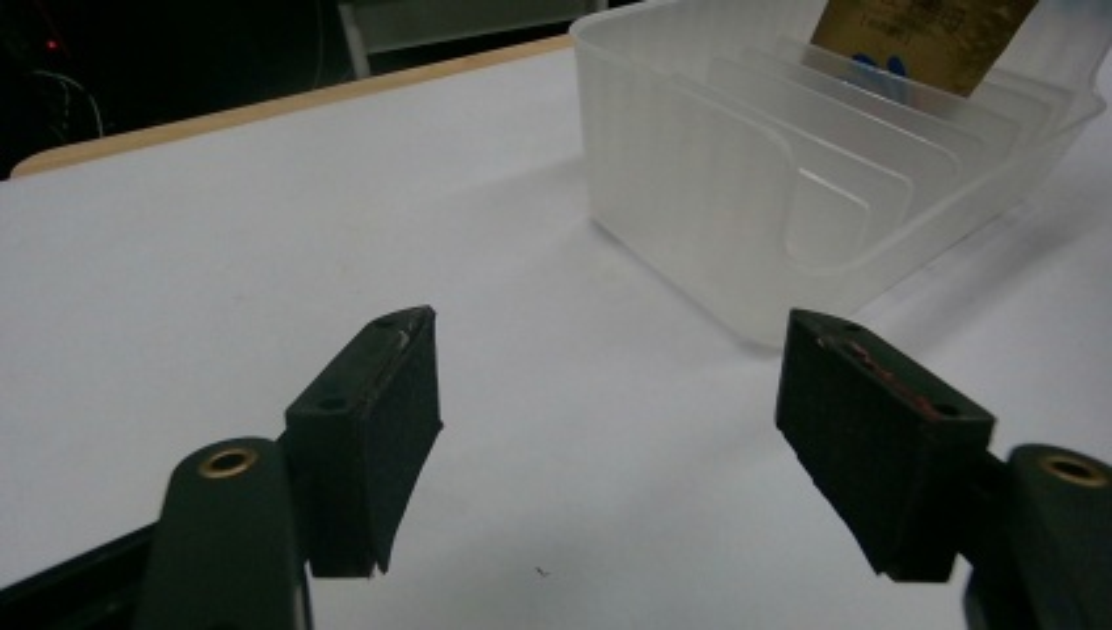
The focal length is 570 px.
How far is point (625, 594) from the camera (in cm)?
16.4
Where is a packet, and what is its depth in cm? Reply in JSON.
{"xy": [916, 40], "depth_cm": 28.5}
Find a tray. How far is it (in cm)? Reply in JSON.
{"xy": [735, 198], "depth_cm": 19.6}
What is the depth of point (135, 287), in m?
0.262
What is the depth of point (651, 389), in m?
0.216
